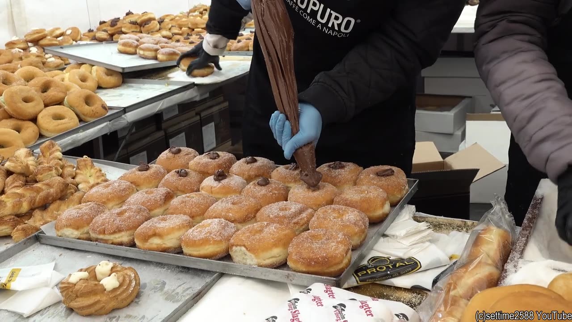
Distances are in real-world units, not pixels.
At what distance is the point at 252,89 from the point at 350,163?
31.8 inches

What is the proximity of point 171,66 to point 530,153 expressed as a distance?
11.0 feet

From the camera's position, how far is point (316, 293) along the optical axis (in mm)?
1212

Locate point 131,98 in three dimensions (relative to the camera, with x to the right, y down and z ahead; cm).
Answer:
(-104, -42, 344)

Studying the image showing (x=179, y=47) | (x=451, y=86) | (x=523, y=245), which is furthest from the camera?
(x=451, y=86)

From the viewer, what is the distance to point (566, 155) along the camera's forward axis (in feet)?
4.12

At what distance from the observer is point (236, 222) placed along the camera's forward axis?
5.64ft

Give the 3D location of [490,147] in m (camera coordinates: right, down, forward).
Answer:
(1.65, -0.11, 4.13)

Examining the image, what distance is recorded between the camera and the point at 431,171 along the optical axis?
2.65 m

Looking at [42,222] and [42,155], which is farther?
[42,155]

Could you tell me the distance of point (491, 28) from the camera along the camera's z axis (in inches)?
66.7

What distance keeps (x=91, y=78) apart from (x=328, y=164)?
87.4 inches

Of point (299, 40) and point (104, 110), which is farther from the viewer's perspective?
point (104, 110)

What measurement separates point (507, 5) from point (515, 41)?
0.41 ft

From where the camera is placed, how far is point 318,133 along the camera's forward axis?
1834mm

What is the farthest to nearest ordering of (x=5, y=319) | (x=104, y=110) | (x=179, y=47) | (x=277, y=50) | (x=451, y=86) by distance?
(x=451, y=86), (x=179, y=47), (x=104, y=110), (x=277, y=50), (x=5, y=319)

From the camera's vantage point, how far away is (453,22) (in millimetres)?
1907

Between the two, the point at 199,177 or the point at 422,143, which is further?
the point at 422,143

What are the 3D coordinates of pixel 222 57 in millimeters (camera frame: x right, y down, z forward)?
(-577, -943, 4672)

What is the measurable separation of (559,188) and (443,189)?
148cm

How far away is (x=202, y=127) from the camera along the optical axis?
14.4 feet

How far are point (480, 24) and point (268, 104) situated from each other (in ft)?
3.72

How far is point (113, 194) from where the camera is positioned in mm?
1899
